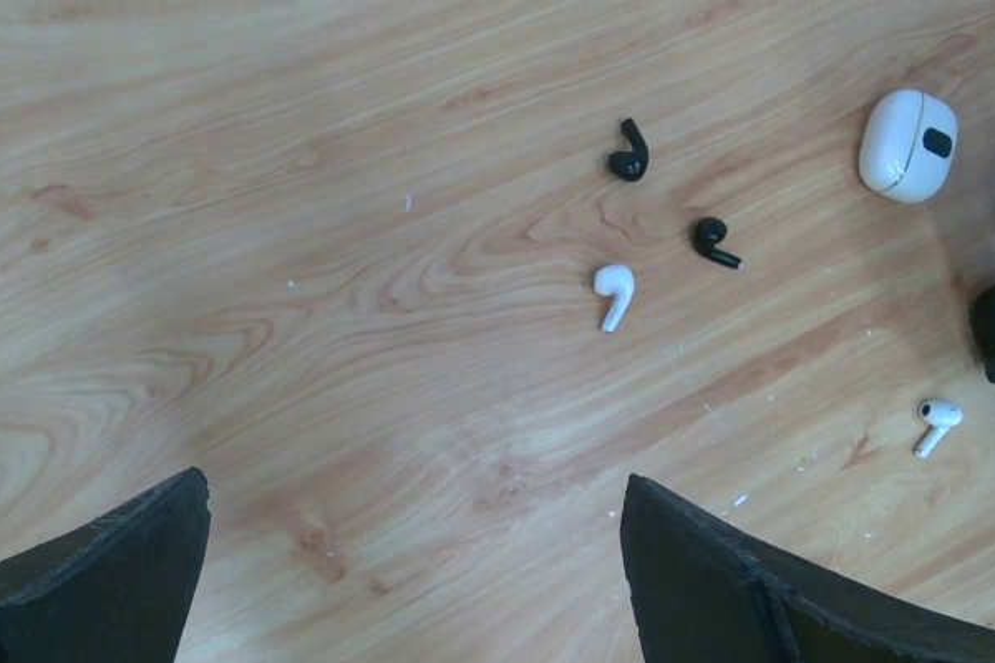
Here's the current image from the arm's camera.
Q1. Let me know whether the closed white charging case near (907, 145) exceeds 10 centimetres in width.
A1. No

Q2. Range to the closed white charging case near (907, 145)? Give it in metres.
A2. 0.352

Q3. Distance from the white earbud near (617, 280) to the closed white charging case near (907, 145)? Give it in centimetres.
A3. 16.8

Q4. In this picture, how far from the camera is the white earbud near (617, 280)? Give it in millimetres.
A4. 333

